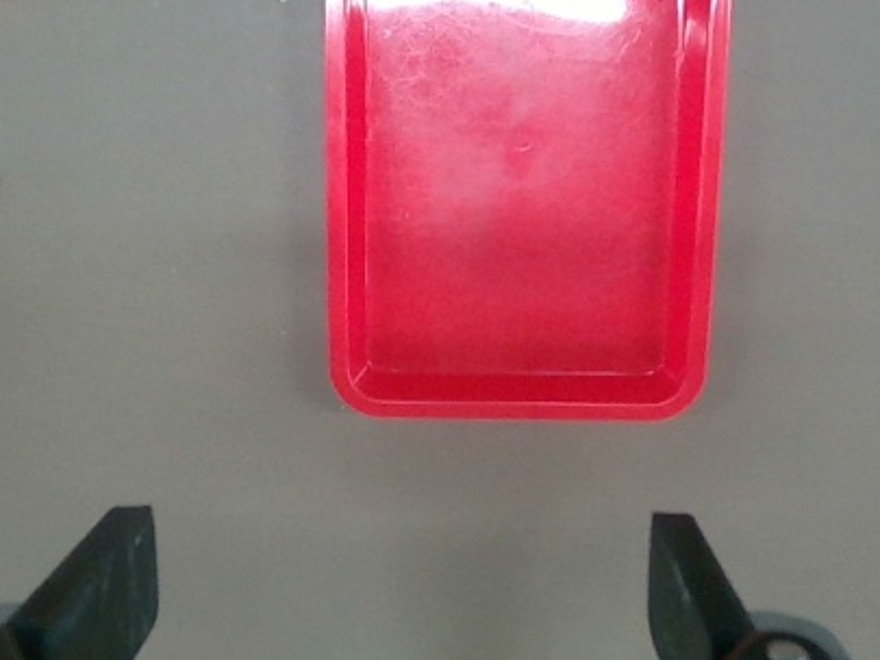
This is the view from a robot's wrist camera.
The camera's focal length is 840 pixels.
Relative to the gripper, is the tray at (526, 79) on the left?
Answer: nope
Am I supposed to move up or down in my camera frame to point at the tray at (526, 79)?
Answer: up
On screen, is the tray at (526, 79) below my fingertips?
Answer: nope
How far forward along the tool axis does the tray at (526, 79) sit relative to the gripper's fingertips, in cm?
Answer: 43.1
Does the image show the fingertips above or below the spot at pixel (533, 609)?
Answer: above
